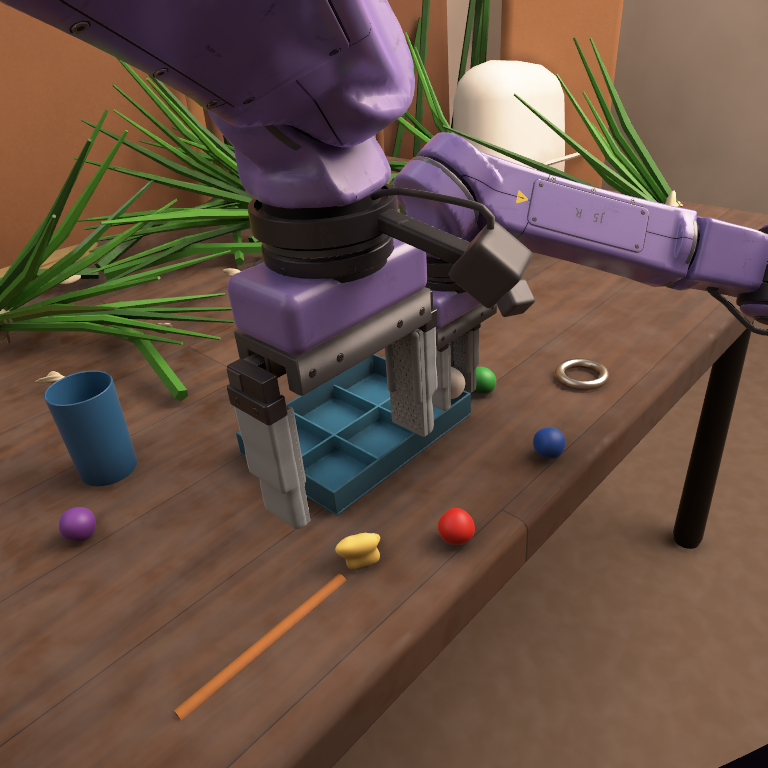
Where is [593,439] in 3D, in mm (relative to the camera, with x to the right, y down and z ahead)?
(231, 61, 734)

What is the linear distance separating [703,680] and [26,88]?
1.832 m

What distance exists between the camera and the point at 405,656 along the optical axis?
53.4cm

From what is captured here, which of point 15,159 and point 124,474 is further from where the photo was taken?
point 15,159

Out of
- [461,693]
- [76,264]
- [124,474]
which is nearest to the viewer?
[124,474]

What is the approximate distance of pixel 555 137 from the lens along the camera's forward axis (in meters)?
2.206

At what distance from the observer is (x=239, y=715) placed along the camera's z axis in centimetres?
48.9

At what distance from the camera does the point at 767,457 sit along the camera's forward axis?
6.190 feet

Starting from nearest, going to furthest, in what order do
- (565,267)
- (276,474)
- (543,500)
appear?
1. (276,474)
2. (543,500)
3. (565,267)

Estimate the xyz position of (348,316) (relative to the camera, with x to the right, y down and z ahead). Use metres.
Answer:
(-0.017, -0.032, 0.314)

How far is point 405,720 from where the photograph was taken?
1309mm

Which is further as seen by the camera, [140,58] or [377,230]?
[377,230]

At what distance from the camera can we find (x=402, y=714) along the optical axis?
1320mm

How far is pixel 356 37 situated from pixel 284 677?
0.459 metres

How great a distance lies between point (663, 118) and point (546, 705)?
2.230 meters

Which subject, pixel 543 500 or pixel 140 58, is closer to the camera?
pixel 140 58

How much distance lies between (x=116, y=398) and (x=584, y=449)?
505 millimetres

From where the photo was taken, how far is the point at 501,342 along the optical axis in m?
0.932

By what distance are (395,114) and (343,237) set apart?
0.177 feet

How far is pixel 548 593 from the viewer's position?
1543mm

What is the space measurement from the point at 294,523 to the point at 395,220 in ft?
0.547

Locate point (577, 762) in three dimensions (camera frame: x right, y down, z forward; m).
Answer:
(0.355, 0.694, 1.217)

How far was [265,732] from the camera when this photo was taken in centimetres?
47.7
